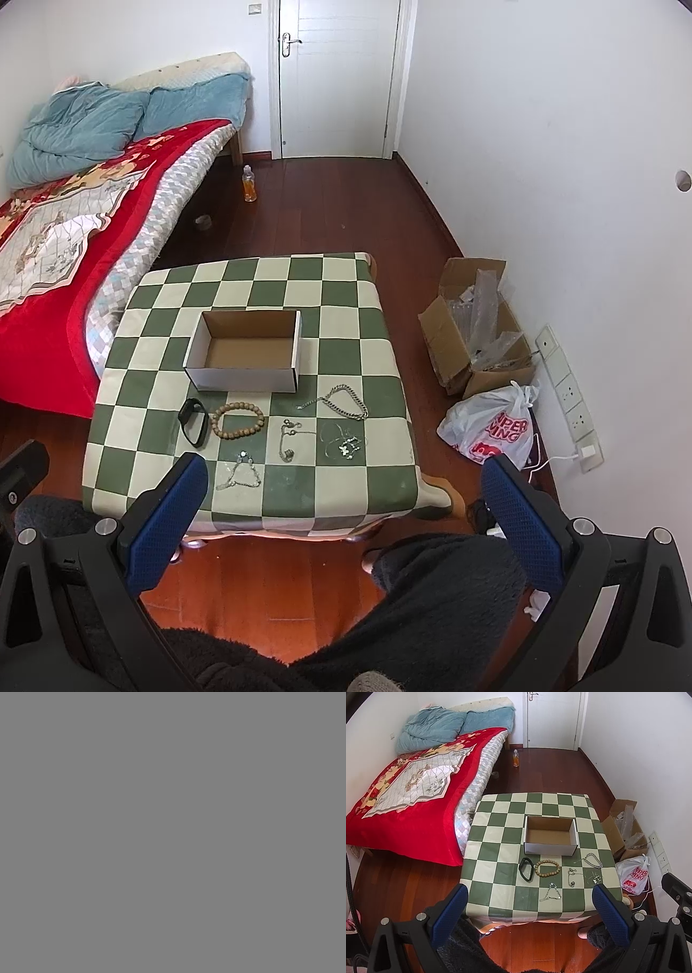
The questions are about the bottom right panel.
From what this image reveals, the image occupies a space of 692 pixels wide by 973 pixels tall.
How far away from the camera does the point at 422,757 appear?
50.99 inches

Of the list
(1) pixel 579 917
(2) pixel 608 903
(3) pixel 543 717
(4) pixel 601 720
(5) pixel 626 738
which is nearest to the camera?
(2) pixel 608 903

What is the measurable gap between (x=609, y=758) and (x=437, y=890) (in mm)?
2007

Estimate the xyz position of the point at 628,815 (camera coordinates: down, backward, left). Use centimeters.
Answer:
(-14.7, -93.9, -84.0)

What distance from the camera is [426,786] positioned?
2.659 ft

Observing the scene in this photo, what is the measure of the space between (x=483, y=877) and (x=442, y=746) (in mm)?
1702

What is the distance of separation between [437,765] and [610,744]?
1705mm

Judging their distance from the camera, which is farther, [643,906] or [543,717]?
[543,717]

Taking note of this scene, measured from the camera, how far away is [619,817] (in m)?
1.013

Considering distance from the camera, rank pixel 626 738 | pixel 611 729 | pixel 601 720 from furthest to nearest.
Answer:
pixel 601 720, pixel 611 729, pixel 626 738

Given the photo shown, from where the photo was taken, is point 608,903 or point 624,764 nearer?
point 608,903

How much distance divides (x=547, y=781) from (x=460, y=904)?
5.463 feet

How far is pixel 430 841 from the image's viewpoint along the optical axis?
679 millimetres

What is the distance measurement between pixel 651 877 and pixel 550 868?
0.873 meters

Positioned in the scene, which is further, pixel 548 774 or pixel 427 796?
pixel 548 774

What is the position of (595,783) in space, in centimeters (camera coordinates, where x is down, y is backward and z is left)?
(-59.2, -158.0, -89.8)

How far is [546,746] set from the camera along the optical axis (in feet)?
7.348

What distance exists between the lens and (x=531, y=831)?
23.46 inches

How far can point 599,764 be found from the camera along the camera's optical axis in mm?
1577

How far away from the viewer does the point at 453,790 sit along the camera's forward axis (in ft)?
2.360

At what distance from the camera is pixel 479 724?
1644 mm

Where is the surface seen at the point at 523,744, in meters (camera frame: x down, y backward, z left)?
(-1.474, -2.233, -0.046)

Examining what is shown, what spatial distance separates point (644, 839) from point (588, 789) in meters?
0.886
